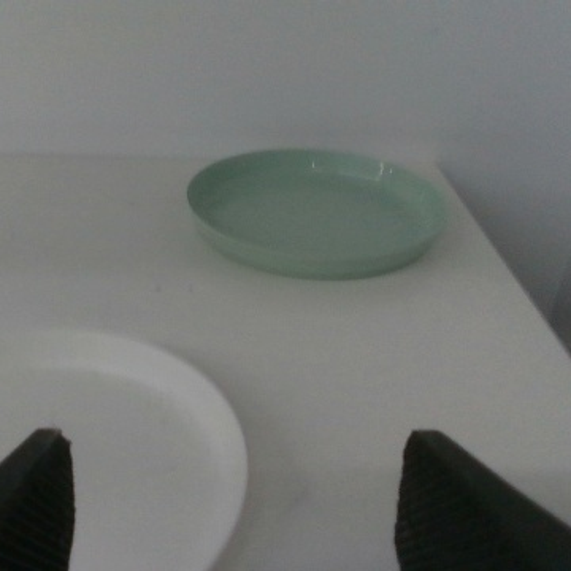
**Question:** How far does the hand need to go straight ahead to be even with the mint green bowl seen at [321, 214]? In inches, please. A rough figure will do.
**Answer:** 17in forward.

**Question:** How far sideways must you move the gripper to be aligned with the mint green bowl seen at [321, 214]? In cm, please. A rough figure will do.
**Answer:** Just about 8cm right.

